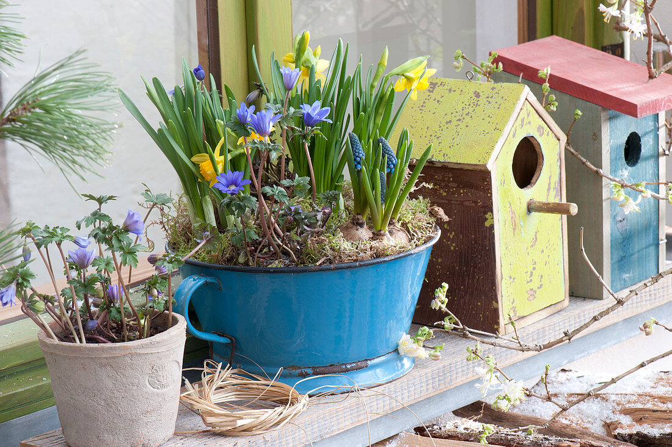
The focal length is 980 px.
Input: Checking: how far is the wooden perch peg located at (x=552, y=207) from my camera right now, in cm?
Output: 109.3
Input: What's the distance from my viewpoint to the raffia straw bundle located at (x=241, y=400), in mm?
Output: 965
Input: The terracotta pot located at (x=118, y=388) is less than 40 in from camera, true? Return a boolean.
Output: true
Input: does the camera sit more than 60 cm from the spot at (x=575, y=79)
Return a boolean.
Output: true
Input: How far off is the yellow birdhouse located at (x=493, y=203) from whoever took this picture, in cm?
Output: 106.6
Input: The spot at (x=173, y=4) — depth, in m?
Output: 1.086
